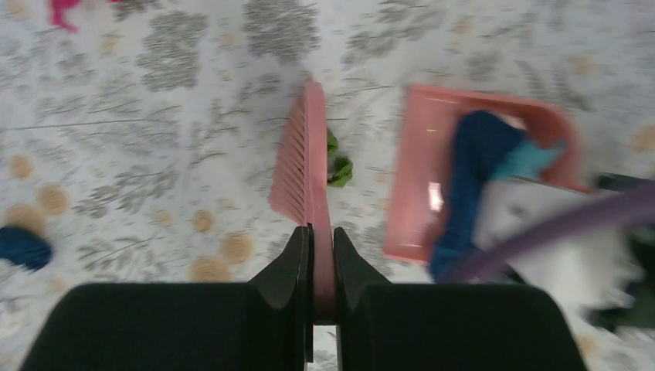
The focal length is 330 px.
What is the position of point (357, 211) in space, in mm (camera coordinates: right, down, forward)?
(24, 19, 289)

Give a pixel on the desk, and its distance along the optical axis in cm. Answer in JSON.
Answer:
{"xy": [154, 116], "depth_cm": 28.1}

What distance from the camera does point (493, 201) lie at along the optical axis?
17.2cm

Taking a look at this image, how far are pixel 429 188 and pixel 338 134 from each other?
0.089m

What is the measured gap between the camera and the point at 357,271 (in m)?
0.090

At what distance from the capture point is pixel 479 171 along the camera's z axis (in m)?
0.256

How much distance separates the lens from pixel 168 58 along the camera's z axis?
0.268m

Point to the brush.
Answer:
(305, 154)

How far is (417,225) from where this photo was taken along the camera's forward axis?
288mm

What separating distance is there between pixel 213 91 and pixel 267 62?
5.1cm

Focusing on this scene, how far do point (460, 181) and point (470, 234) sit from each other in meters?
0.042

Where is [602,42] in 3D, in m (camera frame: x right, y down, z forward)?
(0.203, -0.109, 0.244)

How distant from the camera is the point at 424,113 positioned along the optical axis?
0.266m

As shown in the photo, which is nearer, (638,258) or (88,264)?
(638,258)

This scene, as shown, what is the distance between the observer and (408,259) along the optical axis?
29.6 centimetres

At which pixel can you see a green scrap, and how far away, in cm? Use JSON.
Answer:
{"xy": [337, 164], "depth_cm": 27.8}

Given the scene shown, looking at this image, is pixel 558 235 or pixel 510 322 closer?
pixel 510 322

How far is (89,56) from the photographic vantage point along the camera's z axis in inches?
10.73

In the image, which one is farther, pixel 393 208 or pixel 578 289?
pixel 393 208

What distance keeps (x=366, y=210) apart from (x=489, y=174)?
3.99 inches
